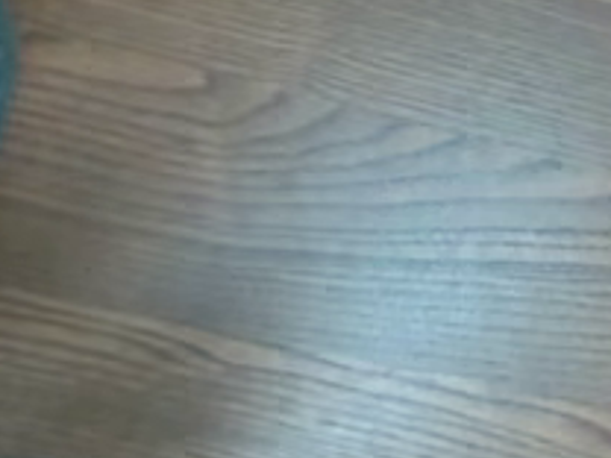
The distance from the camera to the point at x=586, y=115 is 486 mm.
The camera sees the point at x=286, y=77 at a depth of 475 mm.
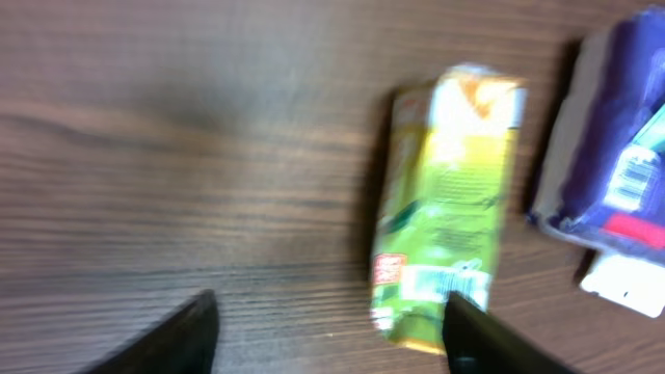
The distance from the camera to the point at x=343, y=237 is 187 mm.
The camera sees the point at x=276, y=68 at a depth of 163 mm.
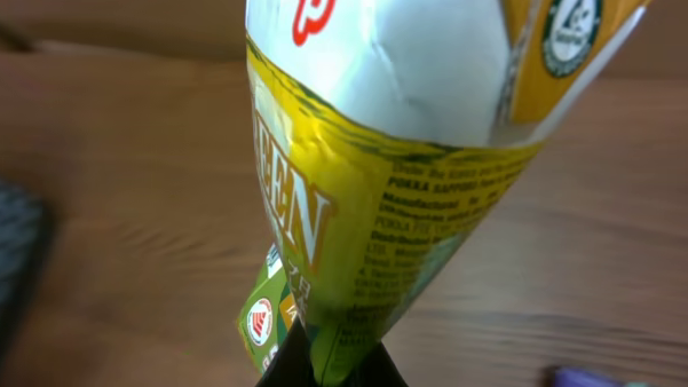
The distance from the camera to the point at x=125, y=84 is 557 mm.
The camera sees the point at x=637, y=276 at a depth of 336 mm.
